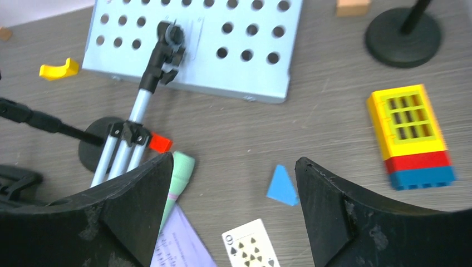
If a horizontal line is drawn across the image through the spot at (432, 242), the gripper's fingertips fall above it.
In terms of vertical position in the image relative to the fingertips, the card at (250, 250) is further down.
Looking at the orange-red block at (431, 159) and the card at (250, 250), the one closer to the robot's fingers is the card.
